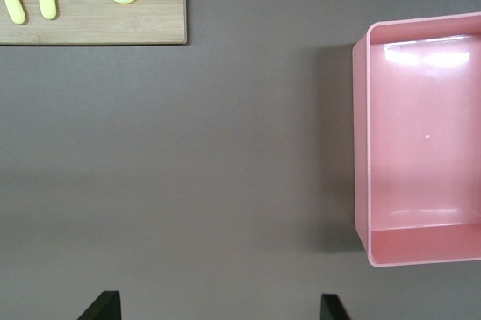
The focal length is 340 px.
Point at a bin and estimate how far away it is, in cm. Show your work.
Position in the image: (362, 140)
Endpoints: (438, 18), (441, 262)
Size in the image = sqrt((441 - 438)^2 + (262 - 18)^2) = 244 px
True size ≈ 31.6 cm
Distance from the camera = focal length * true size / size in the image = 340 * 31.6 / 244 = 44.0 cm
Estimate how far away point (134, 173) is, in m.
0.550
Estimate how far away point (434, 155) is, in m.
0.531
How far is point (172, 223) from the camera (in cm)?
56.7
